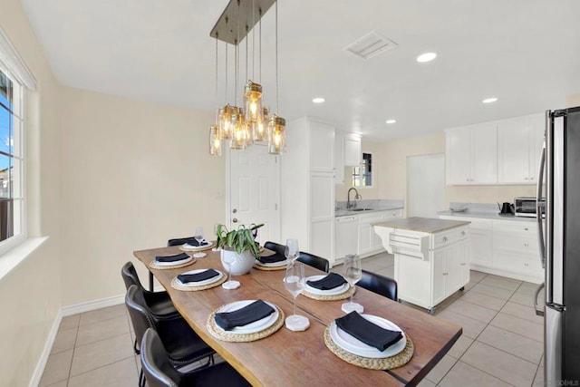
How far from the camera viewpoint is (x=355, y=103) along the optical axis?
342 centimetres

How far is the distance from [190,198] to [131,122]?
1.15 m

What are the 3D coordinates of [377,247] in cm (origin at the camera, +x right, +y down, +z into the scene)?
(174, 108, 522)

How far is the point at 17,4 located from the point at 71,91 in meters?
1.48

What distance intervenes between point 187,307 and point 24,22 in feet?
6.90

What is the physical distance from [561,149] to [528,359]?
5.76 feet

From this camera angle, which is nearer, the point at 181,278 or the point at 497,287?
the point at 181,278

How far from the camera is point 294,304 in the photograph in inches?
53.4

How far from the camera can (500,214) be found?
424 cm

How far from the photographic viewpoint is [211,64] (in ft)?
7.74

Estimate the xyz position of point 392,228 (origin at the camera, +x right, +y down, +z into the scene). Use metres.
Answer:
(1.14, 0.39, 2.90)

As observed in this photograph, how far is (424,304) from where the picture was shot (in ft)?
9.12

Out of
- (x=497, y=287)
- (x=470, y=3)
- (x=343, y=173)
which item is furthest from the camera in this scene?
(x=343, y=173)

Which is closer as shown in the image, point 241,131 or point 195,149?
point 241,131

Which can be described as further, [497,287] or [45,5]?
[497,287]

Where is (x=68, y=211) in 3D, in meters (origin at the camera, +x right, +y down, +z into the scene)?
(-2.40, 0.20, 2.84)

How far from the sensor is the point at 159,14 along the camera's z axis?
1.70 m

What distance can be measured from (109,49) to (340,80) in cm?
205

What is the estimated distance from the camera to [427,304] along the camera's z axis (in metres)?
2.77

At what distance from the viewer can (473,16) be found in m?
1.71

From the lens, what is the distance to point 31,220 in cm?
216

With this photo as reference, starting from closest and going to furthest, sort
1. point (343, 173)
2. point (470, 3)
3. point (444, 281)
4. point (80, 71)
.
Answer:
point (470, 3) < point (80, 71) < point (444, 281) < point (343, 173)

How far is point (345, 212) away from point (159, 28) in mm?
3866
